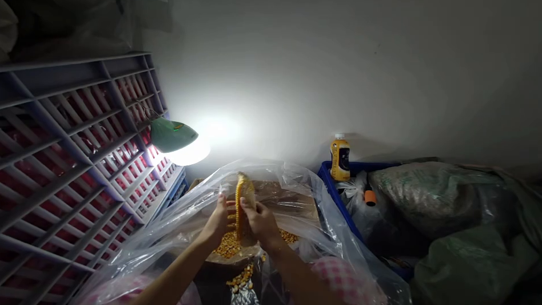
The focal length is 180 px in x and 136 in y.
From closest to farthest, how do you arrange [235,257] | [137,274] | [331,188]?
[137,274], [235,257], [331,188]

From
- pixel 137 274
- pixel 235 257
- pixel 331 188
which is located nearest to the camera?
pixel 137 274

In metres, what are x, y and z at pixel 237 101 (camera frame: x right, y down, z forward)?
(-0.132, -0.265, 0.697)

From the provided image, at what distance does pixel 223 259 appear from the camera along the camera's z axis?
464 mm

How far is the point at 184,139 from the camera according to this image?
399 millimetres

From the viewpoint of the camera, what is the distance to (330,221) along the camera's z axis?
0.416m

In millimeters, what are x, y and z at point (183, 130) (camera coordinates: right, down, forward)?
(-193, -63, 393)

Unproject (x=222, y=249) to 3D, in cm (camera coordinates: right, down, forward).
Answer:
(-17.4, 46.2, 65.7)

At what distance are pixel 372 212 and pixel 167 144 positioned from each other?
2.005 feet

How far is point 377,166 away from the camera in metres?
0.749

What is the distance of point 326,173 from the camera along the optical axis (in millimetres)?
660

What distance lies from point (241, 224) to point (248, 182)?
10.3 centimetres

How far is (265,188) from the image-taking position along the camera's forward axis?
2.349 feet

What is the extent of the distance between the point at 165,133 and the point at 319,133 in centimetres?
70.4

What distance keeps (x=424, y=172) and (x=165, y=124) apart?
72.9 cm

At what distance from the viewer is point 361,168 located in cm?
76.0

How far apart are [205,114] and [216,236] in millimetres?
512

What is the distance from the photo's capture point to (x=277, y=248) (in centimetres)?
28.7

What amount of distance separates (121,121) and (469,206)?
0.803m

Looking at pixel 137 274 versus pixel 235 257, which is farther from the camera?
pixel 235 257

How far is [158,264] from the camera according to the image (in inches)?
12.97
